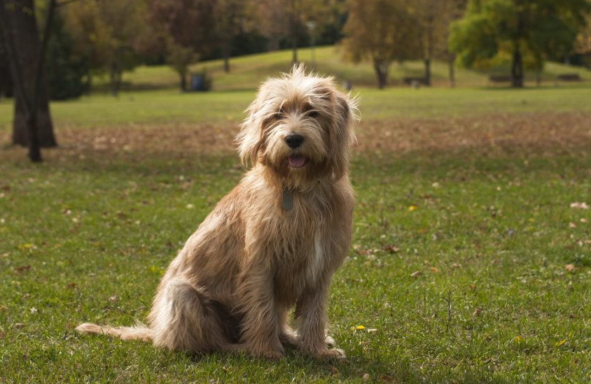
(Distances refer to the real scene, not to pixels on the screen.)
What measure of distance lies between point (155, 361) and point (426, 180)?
8565 millimetres

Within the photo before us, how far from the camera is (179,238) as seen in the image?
28.8 feet

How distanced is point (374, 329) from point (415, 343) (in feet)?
1.40

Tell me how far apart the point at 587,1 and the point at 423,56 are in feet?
52.9

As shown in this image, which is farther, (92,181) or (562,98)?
(562,98)

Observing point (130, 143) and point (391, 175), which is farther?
point (130, 143)

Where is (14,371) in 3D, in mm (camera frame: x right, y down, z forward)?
(-1911, 1219, 4786)

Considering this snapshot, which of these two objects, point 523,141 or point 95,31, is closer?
point 523,141

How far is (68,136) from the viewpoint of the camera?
21850mm

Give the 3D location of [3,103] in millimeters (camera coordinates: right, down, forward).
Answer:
(-19837, -6053, 47832)

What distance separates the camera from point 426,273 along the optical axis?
23.4ft

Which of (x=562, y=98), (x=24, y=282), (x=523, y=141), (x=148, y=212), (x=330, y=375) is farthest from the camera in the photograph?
(x=562, y=98)

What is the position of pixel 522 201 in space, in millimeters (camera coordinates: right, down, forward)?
(3393, 147, 10340)

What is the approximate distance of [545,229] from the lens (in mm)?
8668

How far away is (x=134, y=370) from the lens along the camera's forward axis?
15.6 ft

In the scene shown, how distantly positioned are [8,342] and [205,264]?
1706 millimetres

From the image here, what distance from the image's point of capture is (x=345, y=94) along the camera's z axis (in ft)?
16.9

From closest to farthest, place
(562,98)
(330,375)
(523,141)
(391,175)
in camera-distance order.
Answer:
(330,375)
(391,175)
(523,141)
(562,98)

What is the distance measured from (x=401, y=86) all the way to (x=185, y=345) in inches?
2740

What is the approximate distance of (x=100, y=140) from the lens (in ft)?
67.7

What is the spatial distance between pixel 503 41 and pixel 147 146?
173 ft

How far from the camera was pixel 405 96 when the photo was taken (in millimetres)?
44869

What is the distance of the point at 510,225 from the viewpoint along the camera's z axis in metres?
8.92
